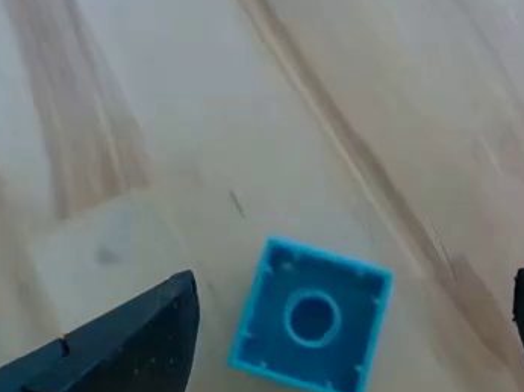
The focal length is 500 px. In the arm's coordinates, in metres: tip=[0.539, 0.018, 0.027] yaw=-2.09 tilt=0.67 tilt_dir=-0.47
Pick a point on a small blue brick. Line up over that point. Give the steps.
Small blue brick: at (311, 321)
Spot straight below the gripper: (367, 307)
Offset right in the picture ~ -0.014 m
Offset up in the picture ~ -0.003 m
Picture right, in the arm's axes = (cos(yaw), sin(yaw)) = (cos(-2.09), sin(-2.09)) = (-0.496, -0.868)
Picture up, in the arm's axes = (-sin(yaw), cos(yaw)) = (0.868, -0.496)
Move = offset right * picture right + offset up * picture up = -0.014 * (-0.496, -0.868) + (-0.003) * (0.868, -0.496) = (0.004, 0.014) m
Goal = tip + move = (0.539, 0.018) + (0.004, 0.014) = (0.543, 0.032) m
Length of the move = sqrt(0.004**2 + 0.014**2) = 0.015 m
Already lined up (within 0.02 m)? 0.015 < 0.02, so yes
